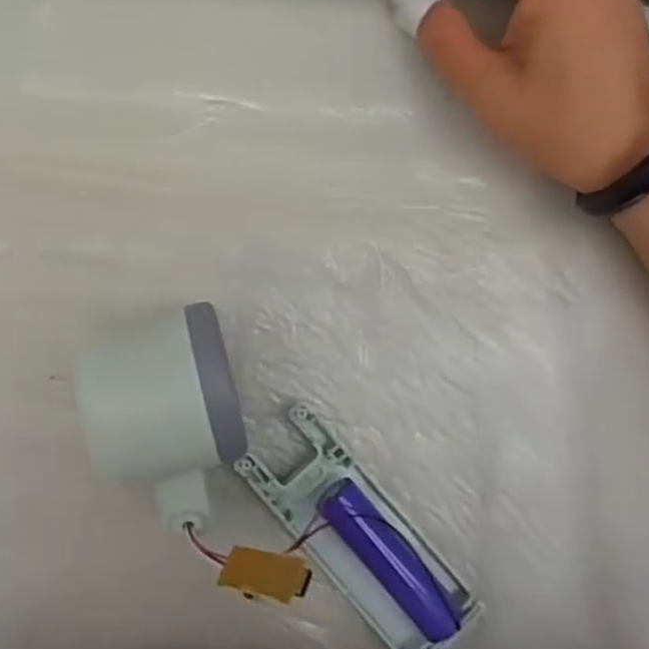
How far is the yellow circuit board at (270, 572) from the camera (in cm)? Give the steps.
Edges: (220, 568), (309, 581)
Real size ≈ 2.9 cm
Size in the image = √((309 - 220)² + (581 - 568)²) = 90 px
Focal length ≈ 730 px
Depth = focal length × real size / size in the image = 730 × 2.9 / 90 = 23.5 cm
